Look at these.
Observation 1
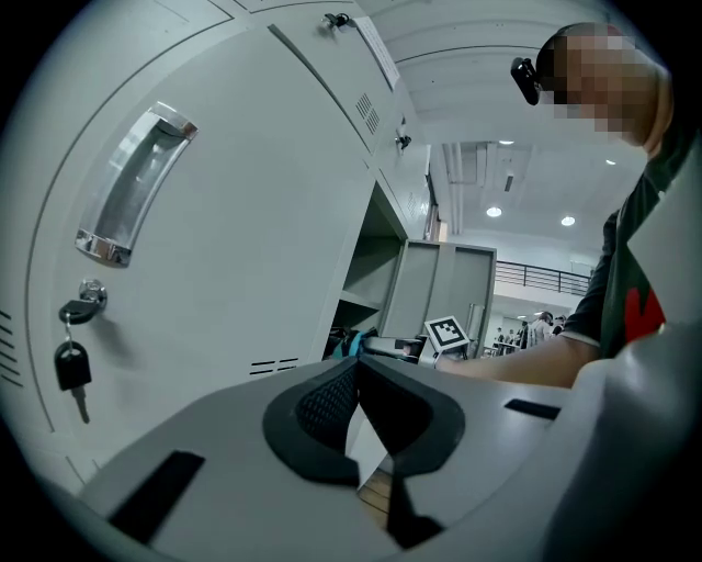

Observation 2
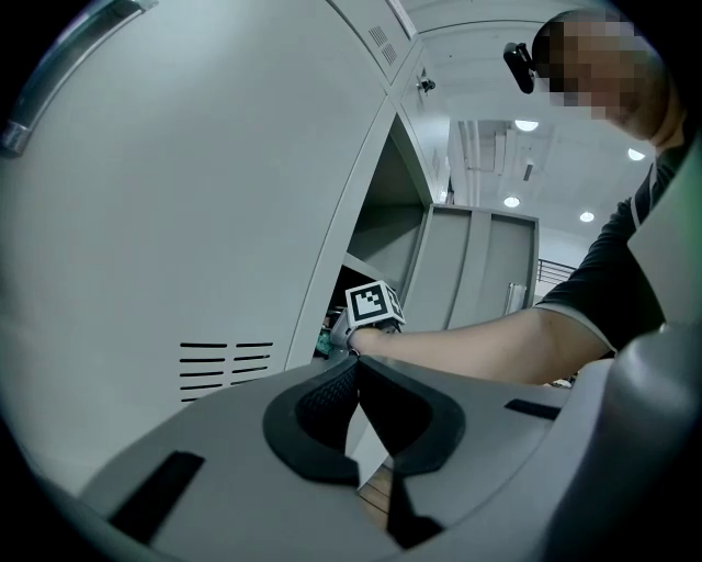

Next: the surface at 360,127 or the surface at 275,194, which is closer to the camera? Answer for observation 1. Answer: surface at 275,194
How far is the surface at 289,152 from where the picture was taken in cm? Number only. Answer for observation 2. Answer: 9.3
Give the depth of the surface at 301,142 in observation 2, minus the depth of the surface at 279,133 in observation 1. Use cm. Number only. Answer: -2.8
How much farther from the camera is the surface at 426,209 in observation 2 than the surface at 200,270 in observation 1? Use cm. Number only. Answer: 28.9
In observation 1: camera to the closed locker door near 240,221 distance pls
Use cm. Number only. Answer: 12.0
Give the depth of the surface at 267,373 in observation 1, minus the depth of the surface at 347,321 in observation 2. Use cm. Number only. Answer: -8.8
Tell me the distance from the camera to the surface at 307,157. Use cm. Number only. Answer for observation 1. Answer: 16.1
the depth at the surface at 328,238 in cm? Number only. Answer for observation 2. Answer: 14.2
